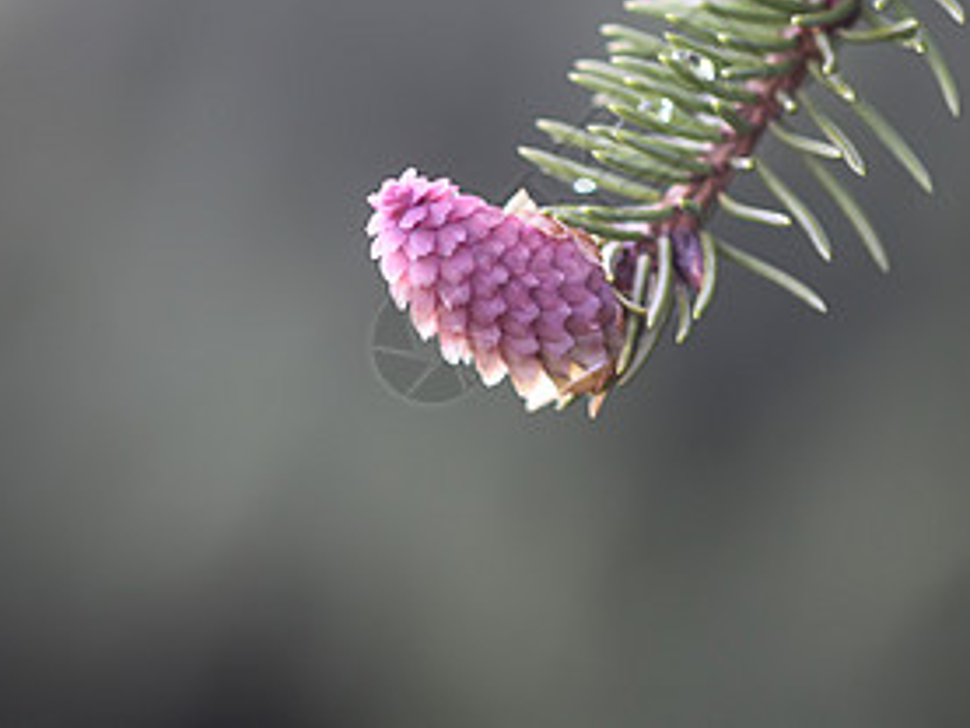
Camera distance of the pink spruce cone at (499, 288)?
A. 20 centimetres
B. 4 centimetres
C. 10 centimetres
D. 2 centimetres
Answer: A
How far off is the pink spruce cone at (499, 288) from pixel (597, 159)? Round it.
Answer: 2 centimetres
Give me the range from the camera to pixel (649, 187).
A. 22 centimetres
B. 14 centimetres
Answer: A
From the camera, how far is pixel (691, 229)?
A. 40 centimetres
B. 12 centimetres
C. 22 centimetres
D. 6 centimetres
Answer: C
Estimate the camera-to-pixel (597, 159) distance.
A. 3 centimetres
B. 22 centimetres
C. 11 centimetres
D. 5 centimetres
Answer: B
